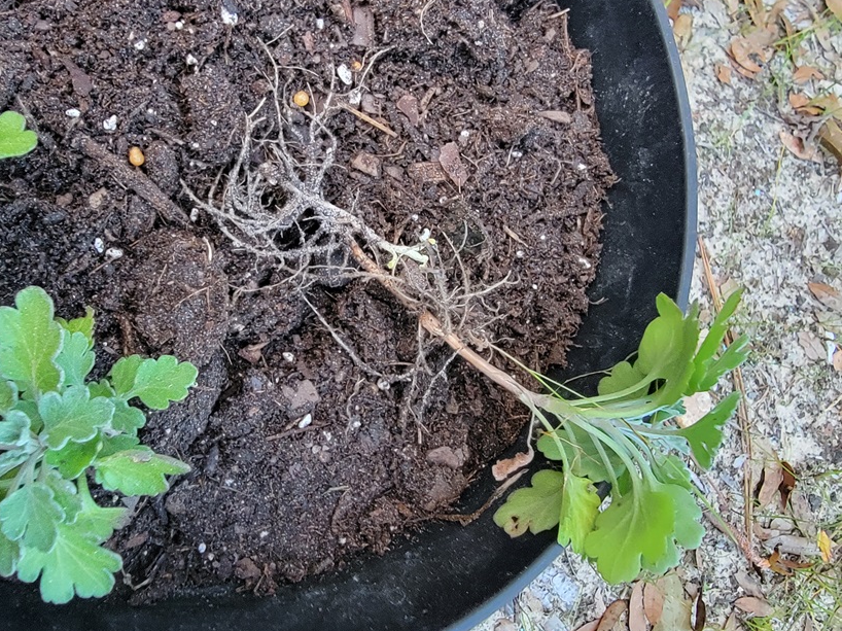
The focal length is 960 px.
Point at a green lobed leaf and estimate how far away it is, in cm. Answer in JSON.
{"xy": [659, 357], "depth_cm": 23.7}
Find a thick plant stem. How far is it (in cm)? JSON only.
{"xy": [452, 337], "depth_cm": 26.2}
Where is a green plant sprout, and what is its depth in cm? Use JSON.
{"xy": [50, 453], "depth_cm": 21.4}
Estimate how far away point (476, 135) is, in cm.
27.3
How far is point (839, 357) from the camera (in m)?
0.349
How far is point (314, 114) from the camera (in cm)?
26.3
